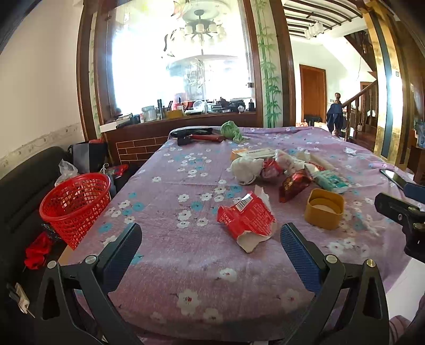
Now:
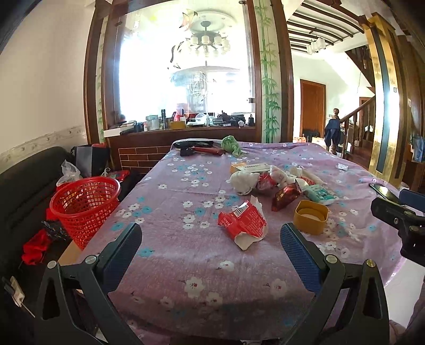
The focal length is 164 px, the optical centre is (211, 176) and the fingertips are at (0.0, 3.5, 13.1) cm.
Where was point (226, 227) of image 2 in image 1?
[227, 224]
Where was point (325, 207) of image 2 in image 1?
[340, 196]
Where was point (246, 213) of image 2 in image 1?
[250, 207]
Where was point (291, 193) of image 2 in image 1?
[301, 180]
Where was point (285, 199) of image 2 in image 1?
[295, 187]
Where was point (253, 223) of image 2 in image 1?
[258, 218]
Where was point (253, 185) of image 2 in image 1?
[257, 172]
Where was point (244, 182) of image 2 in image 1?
[247, 170]
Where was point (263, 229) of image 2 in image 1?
[271, 226]
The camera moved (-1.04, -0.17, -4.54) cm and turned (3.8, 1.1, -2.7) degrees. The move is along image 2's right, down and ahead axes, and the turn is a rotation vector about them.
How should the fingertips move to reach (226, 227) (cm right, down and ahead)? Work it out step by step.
Same point in image 1: (227, 224)
Lens distortion: too large to triangulate
Estimated depth ≈ 25.3 cm
Right of the camera ≈ 2.5 cm
Down from the camera ≈ 8.1 cm
Offset = (right, down, depth) − fingertips = (2.5, 8.1, 25.3) − (0.0, 3.5, 13.1) = (2.5, 4.6, 12.2) cm
Between the fingers? no
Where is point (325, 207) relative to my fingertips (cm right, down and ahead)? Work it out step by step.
Same point in image 1: (340, 196)
Lens distortion: too large to triangulate
Estimated depth ≈ 25.6 cm
Right of the camera ≈ 22.2 cm
Down from the camera ≈ 6.1 cm
Offset = (right, down, depth) − fingertips = (22.2, 6.1, 25.6) − (0.0, 3.5, 13.1) = (22.2, 2.6, 12.5) cm
Between the fingers? no
